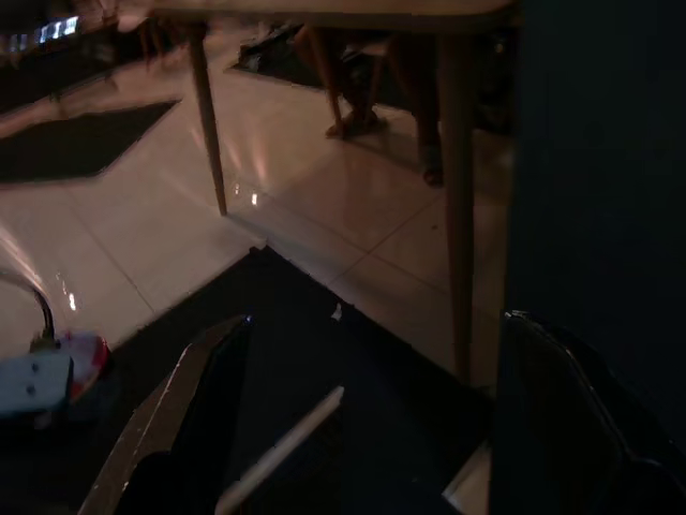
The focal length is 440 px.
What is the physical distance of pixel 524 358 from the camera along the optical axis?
0.317 feet

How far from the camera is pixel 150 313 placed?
1.278m

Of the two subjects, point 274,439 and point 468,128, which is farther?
point 274,439

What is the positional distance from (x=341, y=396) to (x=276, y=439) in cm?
16.3

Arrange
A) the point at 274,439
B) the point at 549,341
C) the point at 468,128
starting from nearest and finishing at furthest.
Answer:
the point at 549,341, the point at 468,128, the point at 274,439

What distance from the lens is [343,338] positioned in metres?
1.083

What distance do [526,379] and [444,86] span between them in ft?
1.985

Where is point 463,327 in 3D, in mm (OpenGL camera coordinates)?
(227, -144, -814)

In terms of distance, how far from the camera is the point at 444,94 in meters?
0.636

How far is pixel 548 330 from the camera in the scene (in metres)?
0.094

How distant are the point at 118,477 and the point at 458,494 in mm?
882

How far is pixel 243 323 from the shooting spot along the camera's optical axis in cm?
10.3

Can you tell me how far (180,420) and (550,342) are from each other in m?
0.073

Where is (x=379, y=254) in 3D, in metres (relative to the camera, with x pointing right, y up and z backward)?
(0.113, -0.012, -1.327)

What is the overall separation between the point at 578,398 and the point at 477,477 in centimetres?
86.3

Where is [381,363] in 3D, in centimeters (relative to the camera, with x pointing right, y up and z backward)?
(8.8, -26.0, -100.7)

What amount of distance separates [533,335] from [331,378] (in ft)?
3.093

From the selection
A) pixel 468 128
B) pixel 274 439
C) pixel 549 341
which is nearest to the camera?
pixel 549 341

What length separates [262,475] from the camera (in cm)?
85.4

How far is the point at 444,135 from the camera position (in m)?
0.679

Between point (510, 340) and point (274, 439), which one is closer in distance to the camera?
point (510, 340)

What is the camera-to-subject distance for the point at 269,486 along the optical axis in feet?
2.756
